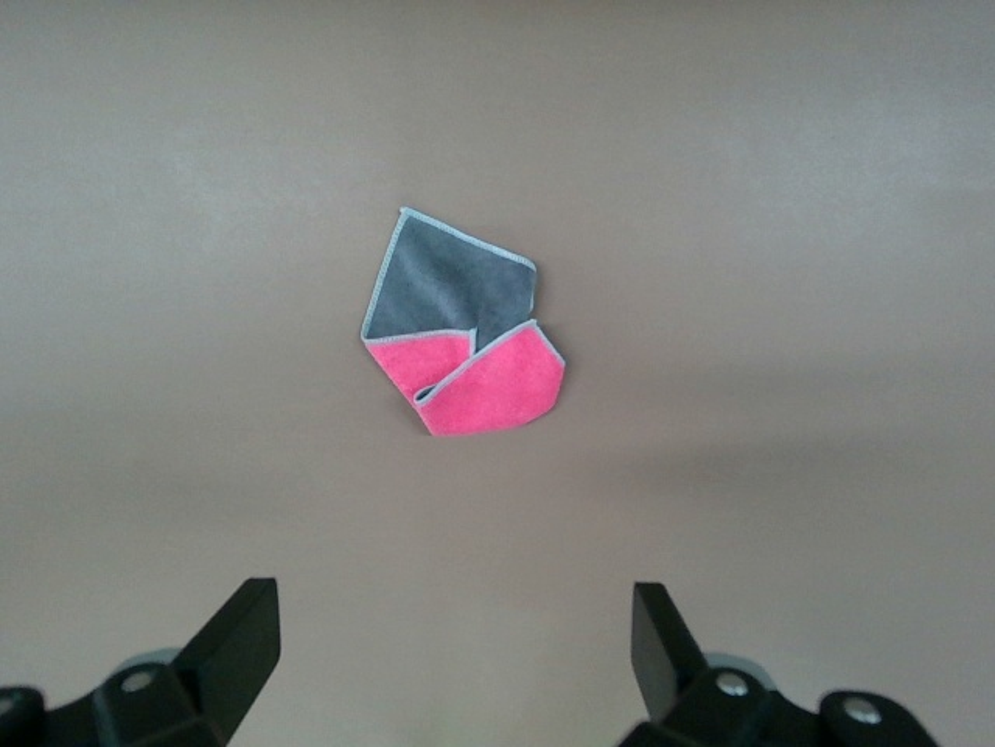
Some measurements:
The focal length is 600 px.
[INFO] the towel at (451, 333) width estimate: 187 mm
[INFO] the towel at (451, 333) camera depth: 554 mm
